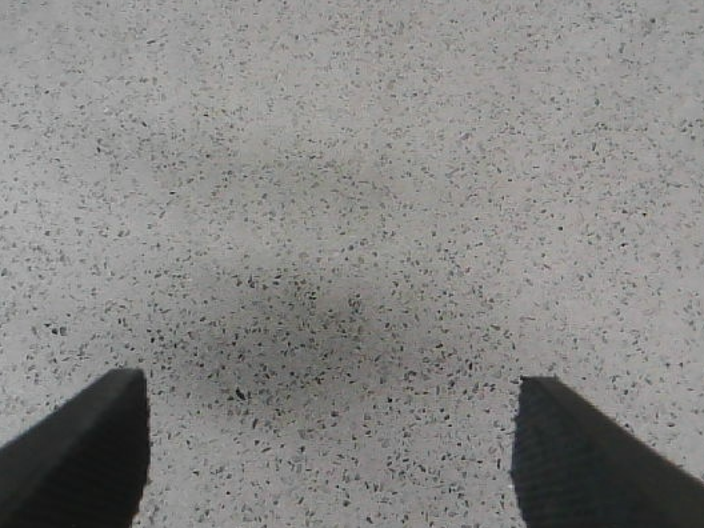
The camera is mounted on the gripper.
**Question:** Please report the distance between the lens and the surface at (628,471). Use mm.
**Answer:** Maybe 84 mm.

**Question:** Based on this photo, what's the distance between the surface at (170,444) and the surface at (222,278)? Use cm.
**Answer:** Approximately 7.5 cm.

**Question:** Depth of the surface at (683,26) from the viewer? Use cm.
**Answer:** Roughly 36.3 cm from the viewpoint.

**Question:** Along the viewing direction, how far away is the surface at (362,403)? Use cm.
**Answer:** Maybe 27.5 cm.

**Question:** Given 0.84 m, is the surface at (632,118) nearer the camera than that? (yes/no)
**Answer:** Yes

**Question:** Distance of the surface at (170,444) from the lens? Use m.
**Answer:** About 0.266 m from the camera.

